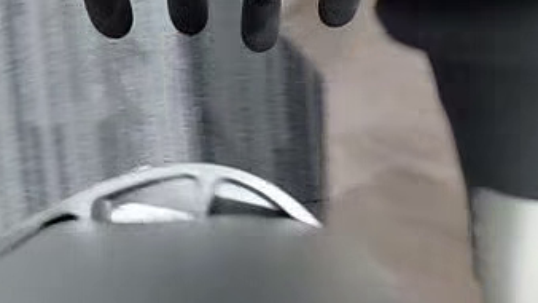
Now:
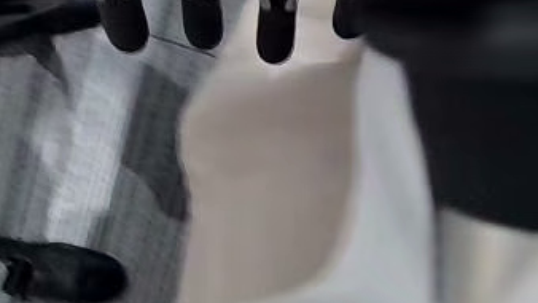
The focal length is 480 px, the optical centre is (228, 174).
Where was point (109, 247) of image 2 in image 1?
out of view
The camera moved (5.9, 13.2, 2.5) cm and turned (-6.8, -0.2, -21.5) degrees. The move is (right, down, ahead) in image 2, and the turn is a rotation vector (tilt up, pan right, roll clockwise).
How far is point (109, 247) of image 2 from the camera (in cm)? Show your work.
In image 1: out of view, so can't triangulate
Depth by eye: about 62.4 cm
